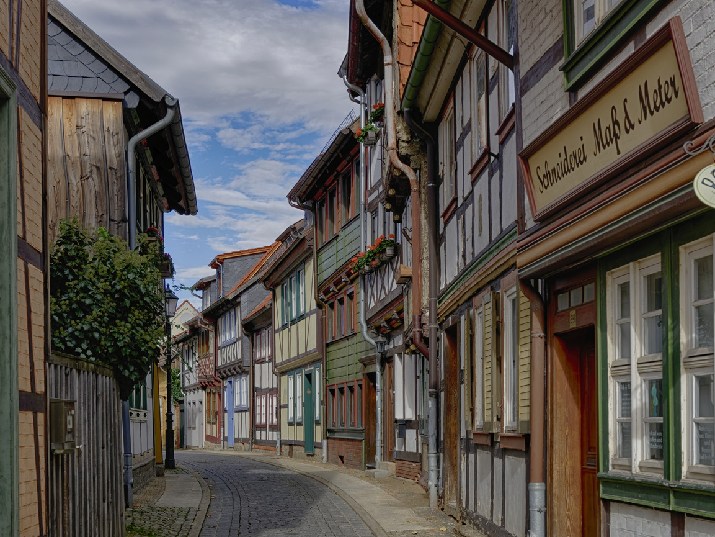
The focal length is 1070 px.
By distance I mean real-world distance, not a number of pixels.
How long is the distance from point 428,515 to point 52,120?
27.1 feet

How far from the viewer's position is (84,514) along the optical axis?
31.6 feet

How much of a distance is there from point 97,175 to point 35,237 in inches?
324

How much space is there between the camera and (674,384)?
20.4ft

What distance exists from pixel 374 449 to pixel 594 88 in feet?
59.5

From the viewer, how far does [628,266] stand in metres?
7.04

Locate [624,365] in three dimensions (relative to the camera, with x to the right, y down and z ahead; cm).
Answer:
(179, 65, 716)

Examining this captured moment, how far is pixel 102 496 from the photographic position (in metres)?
10.4

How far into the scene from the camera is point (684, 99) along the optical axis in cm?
574

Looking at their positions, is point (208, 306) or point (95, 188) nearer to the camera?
point (95, 188)

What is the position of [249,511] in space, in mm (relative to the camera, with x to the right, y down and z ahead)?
(-1610, 3629, 15807)

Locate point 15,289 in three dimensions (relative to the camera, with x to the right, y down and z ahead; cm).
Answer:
(-247, 15, 762)

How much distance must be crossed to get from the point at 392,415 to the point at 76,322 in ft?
39.8

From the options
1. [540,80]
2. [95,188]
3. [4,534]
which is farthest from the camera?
[95,188]

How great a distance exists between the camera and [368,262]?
847 inches

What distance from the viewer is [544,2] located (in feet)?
28.2

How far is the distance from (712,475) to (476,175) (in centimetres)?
664

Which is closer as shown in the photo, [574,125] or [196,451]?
[574,125]

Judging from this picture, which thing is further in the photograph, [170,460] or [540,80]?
[170,460]

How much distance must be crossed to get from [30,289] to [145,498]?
389 inches

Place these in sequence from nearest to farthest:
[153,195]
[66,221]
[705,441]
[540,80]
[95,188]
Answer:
[705,441] < [540,80] < [66,221] < [95,188] < [153,195]

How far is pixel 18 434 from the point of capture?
7.58m

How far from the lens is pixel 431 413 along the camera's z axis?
16.4 m
